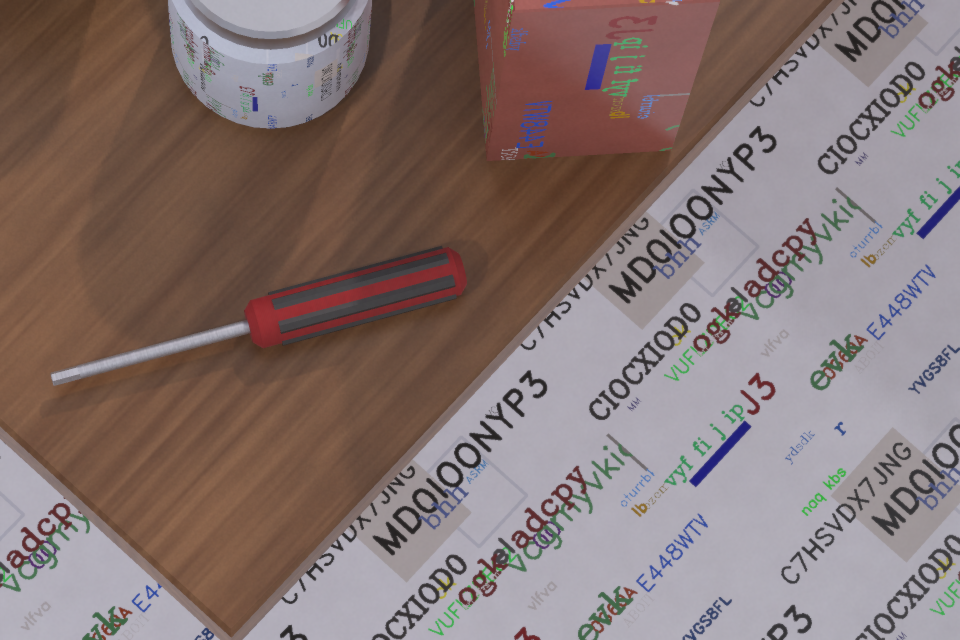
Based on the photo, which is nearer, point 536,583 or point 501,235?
point 501,235

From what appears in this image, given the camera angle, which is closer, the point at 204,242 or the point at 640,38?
the point at 640,38

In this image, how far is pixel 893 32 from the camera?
2.327 metres

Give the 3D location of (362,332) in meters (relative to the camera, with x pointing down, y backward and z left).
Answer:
(0.005, -1.398, 0.042)

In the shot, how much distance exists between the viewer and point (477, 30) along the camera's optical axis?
1.422 metres

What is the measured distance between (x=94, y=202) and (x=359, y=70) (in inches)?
4.23

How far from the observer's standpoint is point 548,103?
135.6cm

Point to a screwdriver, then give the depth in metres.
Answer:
(316, 308), 1.380 metres

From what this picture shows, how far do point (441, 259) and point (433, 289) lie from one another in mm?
11

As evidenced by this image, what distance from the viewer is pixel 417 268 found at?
138.5 cm

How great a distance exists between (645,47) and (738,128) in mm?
1006

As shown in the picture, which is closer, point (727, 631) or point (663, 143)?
point (663, 143)

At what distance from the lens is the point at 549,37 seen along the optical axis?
1.288 m

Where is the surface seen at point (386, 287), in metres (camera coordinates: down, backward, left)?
(-0.012, -1.384, 0.033)

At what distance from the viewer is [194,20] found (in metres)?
1.340

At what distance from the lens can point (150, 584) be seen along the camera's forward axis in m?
2.217

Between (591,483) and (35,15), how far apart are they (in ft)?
2.881

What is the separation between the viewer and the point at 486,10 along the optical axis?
1.373 meters
